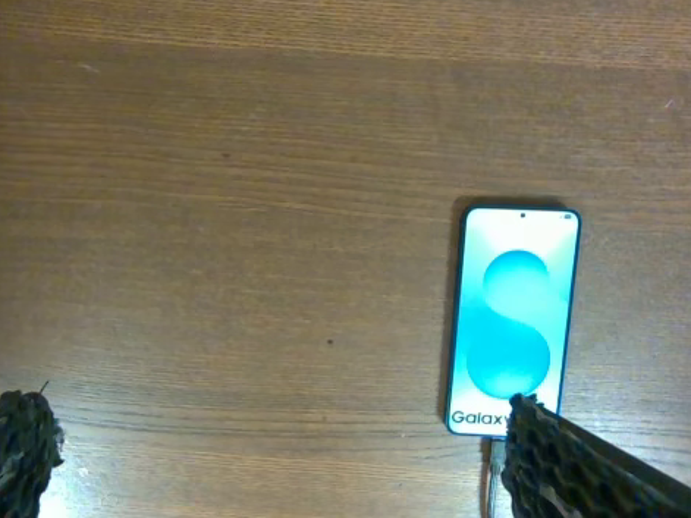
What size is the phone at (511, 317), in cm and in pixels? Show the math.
Physical span ~ 15.9 cm
Edge pixels: (500, 436), (523, 207)
Apparent span = sqrt((523 - 500)**2 + (436 - 207)**2) = 230 px
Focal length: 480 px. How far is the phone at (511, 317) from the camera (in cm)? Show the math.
Distance = focal length * physical span / apparent span = 480 * 15.9 / 230 = 33.2 cm
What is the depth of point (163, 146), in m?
0.321
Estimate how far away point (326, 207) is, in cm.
32.2
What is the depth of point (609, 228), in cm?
31.8
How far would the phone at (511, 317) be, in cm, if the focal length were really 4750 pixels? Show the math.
Distance = focal length * physical span / apparent span = 4750 * 15.9 / 230 = 328.4 cm
